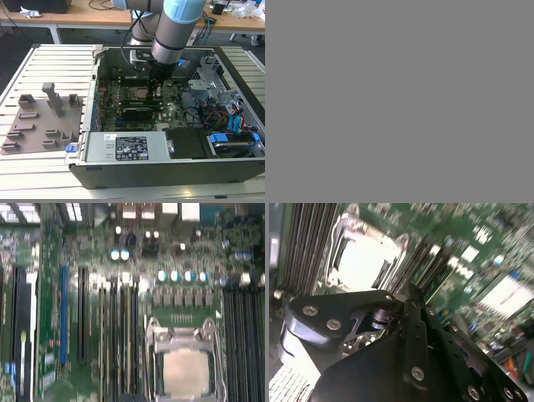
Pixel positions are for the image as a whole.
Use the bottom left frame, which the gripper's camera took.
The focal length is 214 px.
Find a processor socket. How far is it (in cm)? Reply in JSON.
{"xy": [186, 372], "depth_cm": 19.7}
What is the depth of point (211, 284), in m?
0.21
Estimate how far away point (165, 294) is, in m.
0.20
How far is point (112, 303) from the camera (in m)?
0.20
